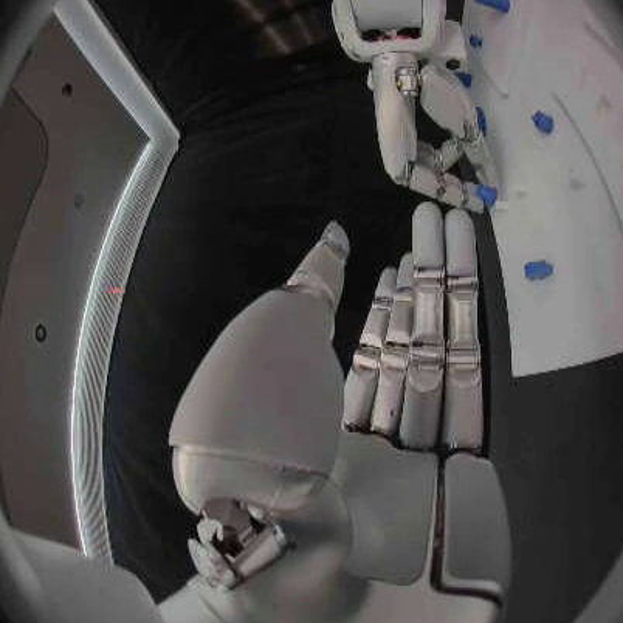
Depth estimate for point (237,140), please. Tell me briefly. Around 113.3 centimeters.
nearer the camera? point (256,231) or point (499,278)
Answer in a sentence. That would be point (499,278).
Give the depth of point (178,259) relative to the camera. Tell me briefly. 97.5 centimeters.
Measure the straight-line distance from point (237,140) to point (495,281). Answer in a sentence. The distance is about 142.8 centimeters.
